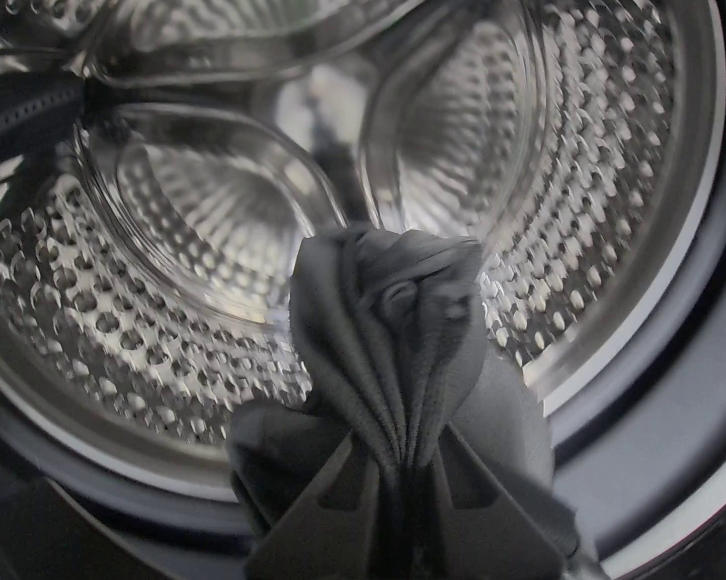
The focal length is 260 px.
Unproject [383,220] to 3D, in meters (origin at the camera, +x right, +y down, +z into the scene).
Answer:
(0.019, -0.070, 0.257)

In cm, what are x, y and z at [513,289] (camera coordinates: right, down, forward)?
(15.7, 0.1, 24.7)

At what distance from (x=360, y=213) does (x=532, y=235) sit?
0.184 metres

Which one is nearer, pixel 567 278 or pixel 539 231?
pixel 567 278

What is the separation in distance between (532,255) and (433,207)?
4.69 inches

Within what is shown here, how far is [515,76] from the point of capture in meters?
0.194

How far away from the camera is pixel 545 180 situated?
22.4 cm

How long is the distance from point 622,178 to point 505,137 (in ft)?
0.455

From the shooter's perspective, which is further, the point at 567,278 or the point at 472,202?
the point at 472,202

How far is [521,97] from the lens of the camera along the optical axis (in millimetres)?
207

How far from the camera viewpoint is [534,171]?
0.778 ft

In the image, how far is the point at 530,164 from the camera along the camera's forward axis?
238 mm

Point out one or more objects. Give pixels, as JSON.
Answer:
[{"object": "drum", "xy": [168, 189]}, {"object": "dark garment", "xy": [390, 331]}]

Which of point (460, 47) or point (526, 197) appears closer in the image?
point (460, 47)

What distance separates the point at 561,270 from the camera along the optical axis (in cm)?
20.0

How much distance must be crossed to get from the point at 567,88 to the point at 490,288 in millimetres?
229

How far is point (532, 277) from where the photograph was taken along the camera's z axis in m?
0.231

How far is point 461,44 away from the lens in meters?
0.167
